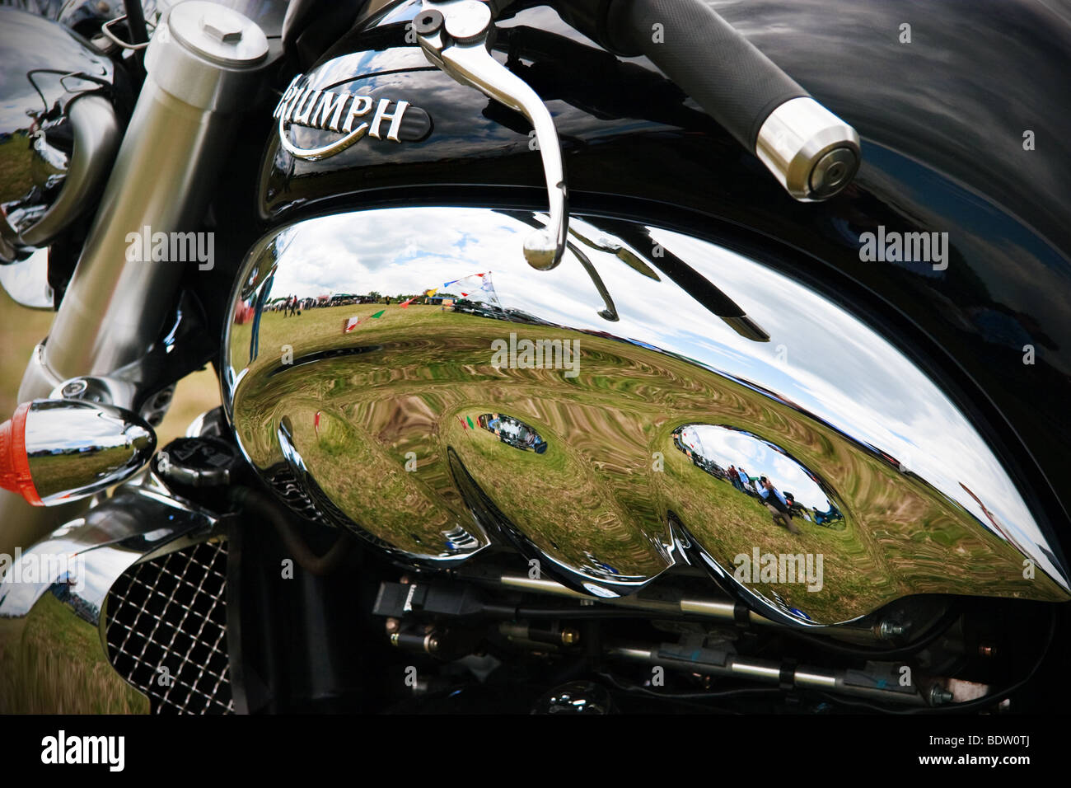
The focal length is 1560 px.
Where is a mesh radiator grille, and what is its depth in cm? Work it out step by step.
Position in the image: (175, 630)
Opposite edges: (172, 552), (179, 713)
Size in pixels = sqrt((179 - 172)^2 + (713 - 552)^2) = 161 px
Actual size: about 10.0 cm
Depth = focal length * actual size / size in pixels = 1560 * 10.0 / 161 = 96.9 cm
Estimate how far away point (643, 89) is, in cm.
74.3
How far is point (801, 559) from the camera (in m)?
0.736
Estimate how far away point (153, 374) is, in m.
0.975
